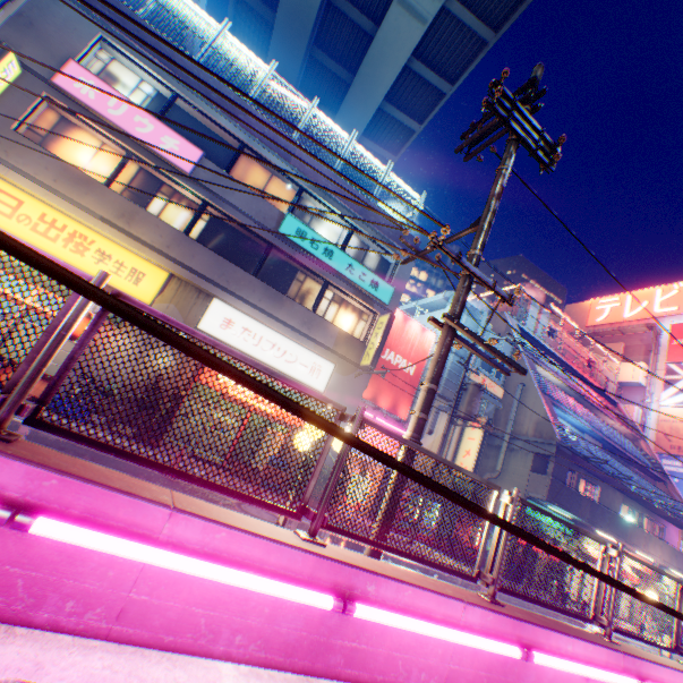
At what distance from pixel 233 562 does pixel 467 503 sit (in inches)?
81.8

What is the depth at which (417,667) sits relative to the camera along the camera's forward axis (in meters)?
3.28

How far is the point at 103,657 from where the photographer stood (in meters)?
2.05

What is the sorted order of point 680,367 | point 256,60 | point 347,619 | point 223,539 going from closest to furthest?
point 223,539 → point 347,619 → point 256,60 → point 680,367

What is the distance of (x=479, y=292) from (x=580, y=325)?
3384 cm

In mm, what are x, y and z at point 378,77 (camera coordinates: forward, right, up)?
(21920, 2255, 15874)

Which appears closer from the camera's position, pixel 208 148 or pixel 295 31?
pixel 208 148

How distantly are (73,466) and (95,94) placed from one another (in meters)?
14.4

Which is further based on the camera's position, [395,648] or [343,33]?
[343,33]

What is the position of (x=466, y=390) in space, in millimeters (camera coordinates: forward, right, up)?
(15949, 5487, -2158)

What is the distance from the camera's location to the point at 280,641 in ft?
9.06

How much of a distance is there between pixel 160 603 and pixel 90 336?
1985 mm

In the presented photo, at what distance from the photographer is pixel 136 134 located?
1230 centimetres

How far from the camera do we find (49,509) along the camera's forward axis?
2220mm

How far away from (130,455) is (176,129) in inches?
580

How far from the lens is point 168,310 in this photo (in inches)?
494

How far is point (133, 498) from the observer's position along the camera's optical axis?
2424 millimetres

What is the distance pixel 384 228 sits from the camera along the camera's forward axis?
16.8 metres

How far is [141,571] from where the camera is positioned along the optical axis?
7.88ft

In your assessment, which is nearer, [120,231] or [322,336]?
[120,231]

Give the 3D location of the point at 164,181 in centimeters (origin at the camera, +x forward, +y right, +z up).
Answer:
(1327, -646, 583)

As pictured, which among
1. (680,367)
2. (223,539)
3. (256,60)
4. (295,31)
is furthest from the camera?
(680,367)

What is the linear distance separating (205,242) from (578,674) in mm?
14558
